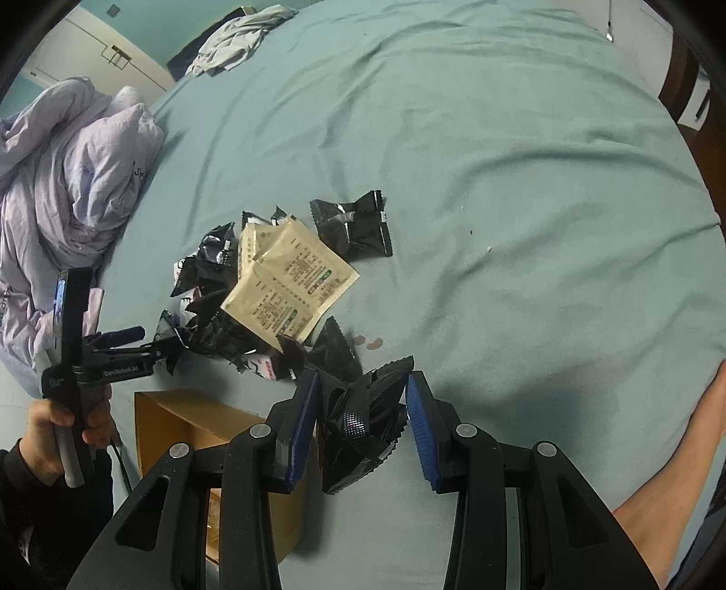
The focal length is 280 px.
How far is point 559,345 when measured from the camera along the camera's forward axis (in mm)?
165

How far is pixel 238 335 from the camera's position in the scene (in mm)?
217

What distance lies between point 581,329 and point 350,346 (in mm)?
178

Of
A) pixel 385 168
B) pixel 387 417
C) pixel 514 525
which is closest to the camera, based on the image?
pixel 387 417

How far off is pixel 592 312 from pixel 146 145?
74.0 centimetres

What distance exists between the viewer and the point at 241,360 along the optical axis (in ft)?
0.71

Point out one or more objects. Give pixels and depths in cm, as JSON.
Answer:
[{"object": "crumpled black foil snack packet", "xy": [363, 431], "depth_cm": 9.9}]

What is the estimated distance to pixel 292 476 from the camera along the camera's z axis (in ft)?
0.20

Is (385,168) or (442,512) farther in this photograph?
(385,168)

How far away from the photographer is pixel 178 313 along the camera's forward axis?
0.867 feet

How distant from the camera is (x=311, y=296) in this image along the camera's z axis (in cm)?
22.3

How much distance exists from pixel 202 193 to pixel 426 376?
32.6 cm

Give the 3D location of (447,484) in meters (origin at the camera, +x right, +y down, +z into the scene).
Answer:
(0.022, 0.047, 0.061)

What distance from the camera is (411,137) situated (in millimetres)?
225

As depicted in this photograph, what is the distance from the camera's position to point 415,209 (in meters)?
0.21

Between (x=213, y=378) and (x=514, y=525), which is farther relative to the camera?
(x=213, y=378)

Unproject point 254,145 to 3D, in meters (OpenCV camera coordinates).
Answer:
(-0.129, -0.189, 0.280)

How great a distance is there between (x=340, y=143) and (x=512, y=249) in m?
0.19
